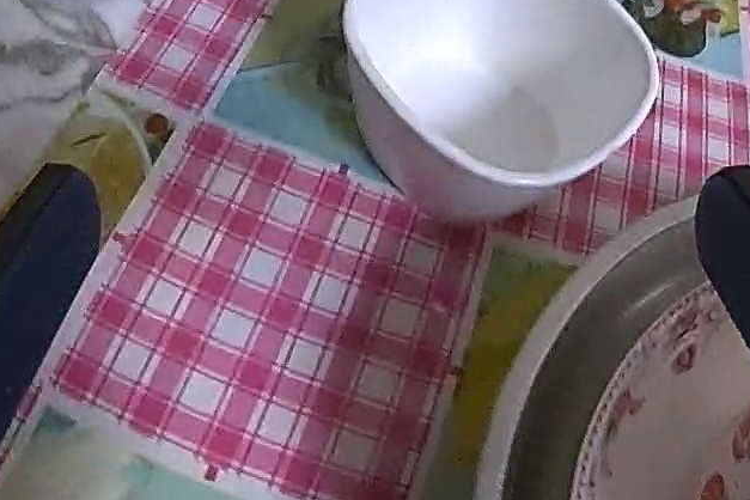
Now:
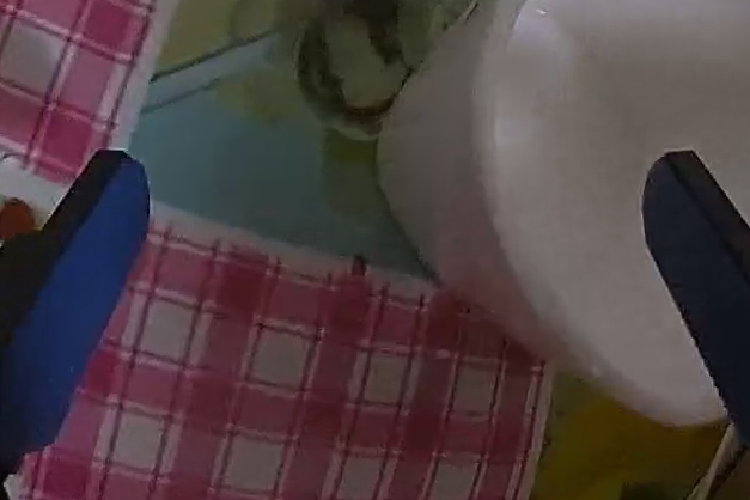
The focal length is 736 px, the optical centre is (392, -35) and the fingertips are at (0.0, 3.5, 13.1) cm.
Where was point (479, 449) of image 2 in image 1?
[422, 297]
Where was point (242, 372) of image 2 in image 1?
[264, 211]
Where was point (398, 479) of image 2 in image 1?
[358, 301]
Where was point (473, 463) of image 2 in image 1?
[417, 306]
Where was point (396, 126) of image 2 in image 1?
[356, 88]
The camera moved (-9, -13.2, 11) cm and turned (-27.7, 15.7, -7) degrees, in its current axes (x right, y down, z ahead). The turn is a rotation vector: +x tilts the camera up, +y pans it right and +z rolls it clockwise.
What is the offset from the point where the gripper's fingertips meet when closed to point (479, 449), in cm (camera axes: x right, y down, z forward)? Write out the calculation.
Same point in image 1: (422, 297)
Lens distortion: too large to triangulate
Depth ≈ 15.5 cm
Right of the camera ≈ 2.2 cm
Down from the camera ≈ 12.2 cm
From the fingertips = (right, down, depth) − fingertips = (2.2, 12.2, 15.5) − (0.0, 3.5, 13.1) = (2.2, 8.7, 2.4) cm
Between the fingers? no
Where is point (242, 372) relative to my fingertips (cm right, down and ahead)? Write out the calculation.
Same point in image 1: (264, 211)
Lens distortion: large, but it mostly cancels out here
With the camera's turn undone = (264, 211) rotated by (27.7, -15.7, 7) degrees = (37, -182)
Shift in y = -182 − 372 = -554 px
Pixels from centre = -182 − (-35) = -147 px
Depth = (focal length × move down − pixels from centre × move ahead) / shift = (736 × (-13.2) − (-147) × 11) / (-554) = (-9715.2 − (-1617)) / (-554) = -8098.2 / (-554) = 14.6 cm
Right of the camera ≈ -3.4 cm
Down from the camera ≈ 9.2 cm
From the fingertips = (right, down, depth) − fingertips = (-3.4, 9.2, 14.6) − (0.0, 3.5, 13.1) = (-3.4, 5.7, 1.5) cm
Between the fingers? no
